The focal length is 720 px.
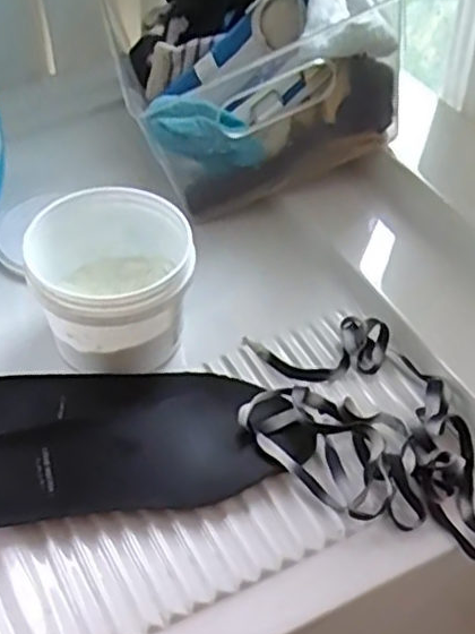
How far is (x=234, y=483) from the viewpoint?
1.676 feet

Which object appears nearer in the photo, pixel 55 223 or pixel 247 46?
pixel 55 223

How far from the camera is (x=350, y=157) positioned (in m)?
0.718

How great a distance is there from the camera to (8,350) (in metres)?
0.632

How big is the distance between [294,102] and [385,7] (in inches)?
4.03

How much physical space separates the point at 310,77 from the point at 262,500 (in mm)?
371

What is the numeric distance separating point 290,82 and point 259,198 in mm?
105

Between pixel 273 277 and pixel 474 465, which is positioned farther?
pixel 273 277

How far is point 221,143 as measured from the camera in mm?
659

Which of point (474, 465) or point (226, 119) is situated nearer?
point (474, 465)

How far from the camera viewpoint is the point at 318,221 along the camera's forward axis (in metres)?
0.750

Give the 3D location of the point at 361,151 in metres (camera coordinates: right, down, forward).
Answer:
(0.113, -0.149, 0.715)

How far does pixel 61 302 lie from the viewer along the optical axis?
51.5cm

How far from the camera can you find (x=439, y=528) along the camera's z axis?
0.506 meters

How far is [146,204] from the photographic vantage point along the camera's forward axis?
1.951 ft

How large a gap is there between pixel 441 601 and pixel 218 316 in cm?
37.8

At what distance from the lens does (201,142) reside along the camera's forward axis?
0.655 metres

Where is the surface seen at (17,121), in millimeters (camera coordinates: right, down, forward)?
(-267, -230, 899)

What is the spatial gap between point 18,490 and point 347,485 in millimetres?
233

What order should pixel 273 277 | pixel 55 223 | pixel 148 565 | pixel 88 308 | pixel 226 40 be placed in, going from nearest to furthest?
pixel 148 565, pixel 88 308, pixel 55 223, pixel 226 40, pixel 273 277

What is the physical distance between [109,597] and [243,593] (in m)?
0.089

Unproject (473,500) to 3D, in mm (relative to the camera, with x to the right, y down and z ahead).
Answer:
(172, 136, 528)

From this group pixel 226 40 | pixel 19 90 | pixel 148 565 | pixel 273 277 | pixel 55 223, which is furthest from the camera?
pixel 19 90
